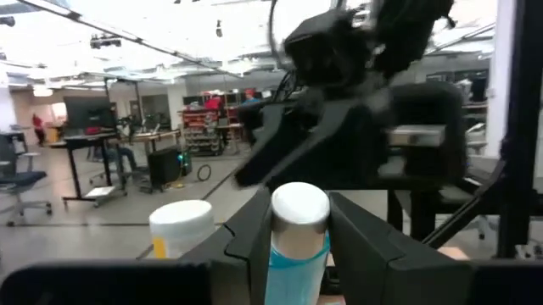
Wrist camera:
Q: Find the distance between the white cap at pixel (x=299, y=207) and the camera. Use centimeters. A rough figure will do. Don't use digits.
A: Ten centimetres
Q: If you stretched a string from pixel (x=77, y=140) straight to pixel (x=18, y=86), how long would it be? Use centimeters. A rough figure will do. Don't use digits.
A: Two hundred forty-four centimetres
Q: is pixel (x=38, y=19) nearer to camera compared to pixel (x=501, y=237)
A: No
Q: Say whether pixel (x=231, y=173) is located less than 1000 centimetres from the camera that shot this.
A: Yes
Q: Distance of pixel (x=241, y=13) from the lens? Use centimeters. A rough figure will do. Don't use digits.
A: Five hundred ten centimetres
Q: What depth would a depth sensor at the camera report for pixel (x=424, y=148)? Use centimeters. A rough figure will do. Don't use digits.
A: Seventeen centimetres
